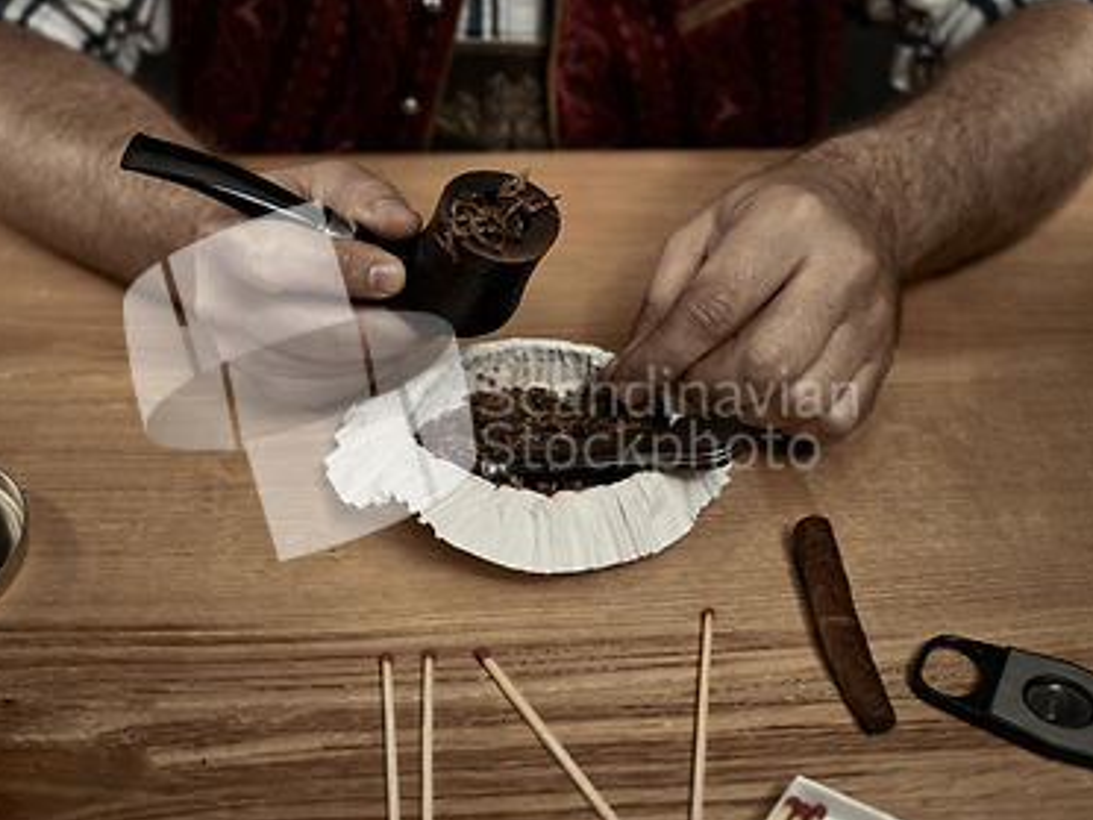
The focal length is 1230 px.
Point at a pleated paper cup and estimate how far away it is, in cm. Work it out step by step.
Pixel: (503, 506)
Endpoints: (342, 424), (694, 521)
Span in the image = sqrt((694 - 342)^2 + (521 - 424)^2) = 365 px
Actual span ≈ 11.1 cm
Distance from the camera = focal length * actual span / span in the image = 1230 * 11.1 / 365 = 37.4 cm
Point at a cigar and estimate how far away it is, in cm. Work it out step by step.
Pixel: (841, 624)
Endpoints: (806, 518), (877, 730)
Span in the image = sqrt((877 - 806)^2 + (730 - 518)^2) = 224 px
Actual span ≈ 6.6 cm
Distance from the camera = focal length * actual span / span in the image = 1230 * 6.6 / 224 = 36.2 cm
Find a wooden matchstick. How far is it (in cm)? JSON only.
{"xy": [392, 777], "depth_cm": 32.8}
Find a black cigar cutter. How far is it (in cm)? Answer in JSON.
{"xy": [1062, 712], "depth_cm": 34.3}
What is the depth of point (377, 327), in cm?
40.6
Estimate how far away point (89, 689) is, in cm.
35.3
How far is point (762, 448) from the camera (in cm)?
43.5
